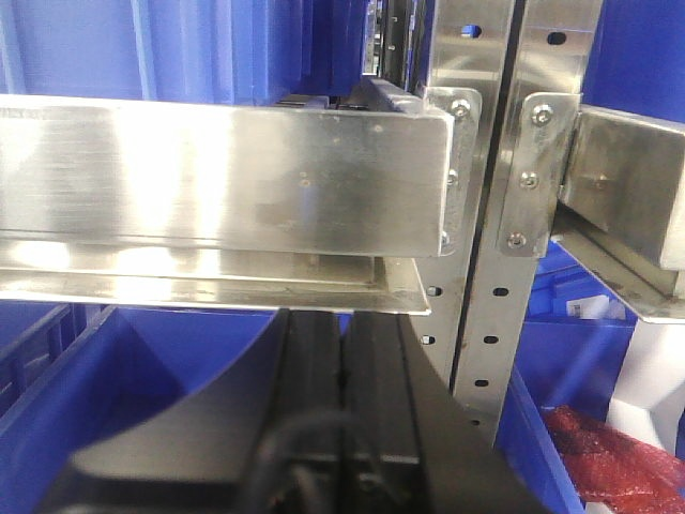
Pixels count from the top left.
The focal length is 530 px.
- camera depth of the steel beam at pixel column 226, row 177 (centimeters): 24.3
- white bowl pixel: Not in the image
